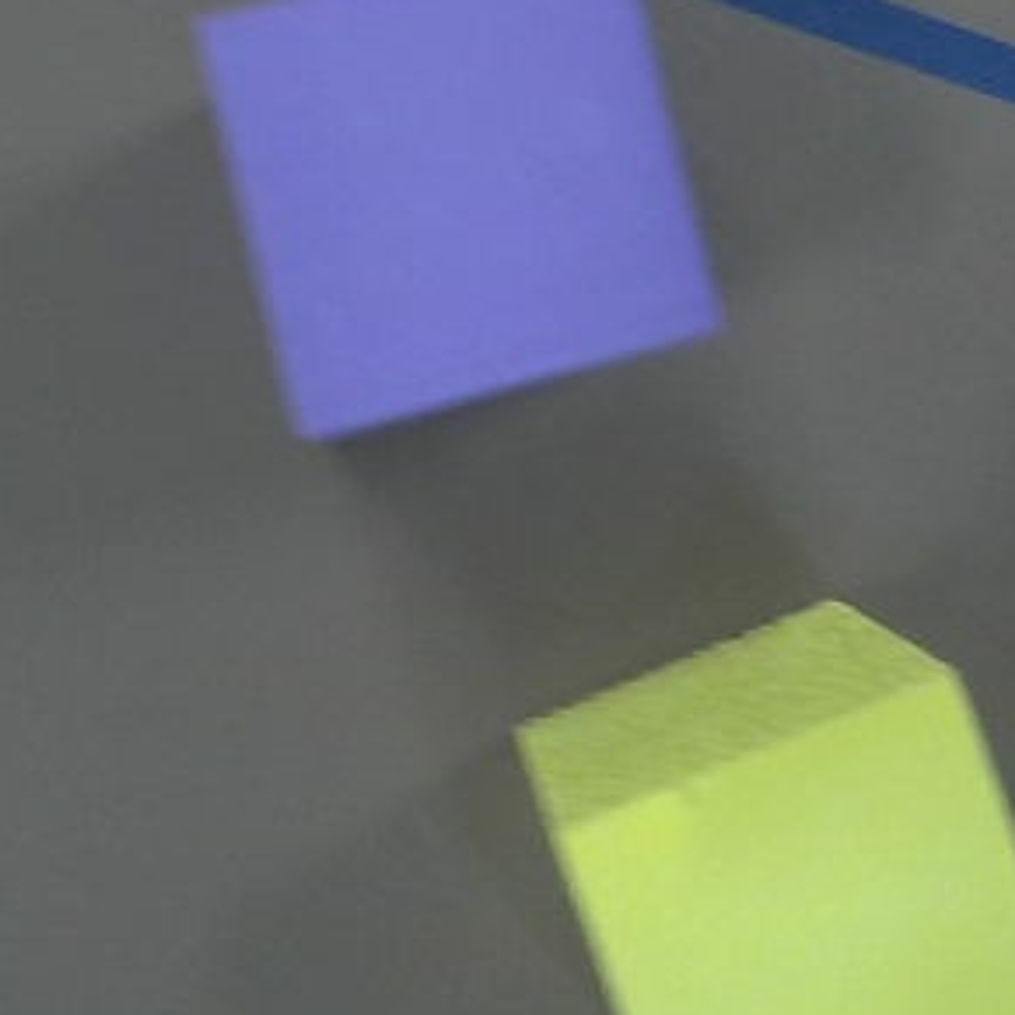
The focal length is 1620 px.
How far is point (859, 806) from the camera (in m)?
0.21
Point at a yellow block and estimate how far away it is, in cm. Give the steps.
Location: (775, 813)
Edges: (604, 975), (1008, 826)
Span in the image = sqrt((1008 - 604)**2 + (975 - 826)**2) = 431 px
True span ~ 5.7 cm
Distance from the camera = focal length * true span / span in the image = 1620 * 5.7 / 431 = 21.4 cm
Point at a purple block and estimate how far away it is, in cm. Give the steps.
Location: (463, 201)
Edges: (247, 232), (668, 123)
Span in the image = sqrt((668 - 247)**2 + (232 - 123)**2) = 435 px
True span ~ 5.7 cm
Distance from the camera = focal length * true span / span in the image = 1620 * 5.7 / 435 = 21.2 cm
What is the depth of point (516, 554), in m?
0.28
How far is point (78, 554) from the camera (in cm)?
27.8
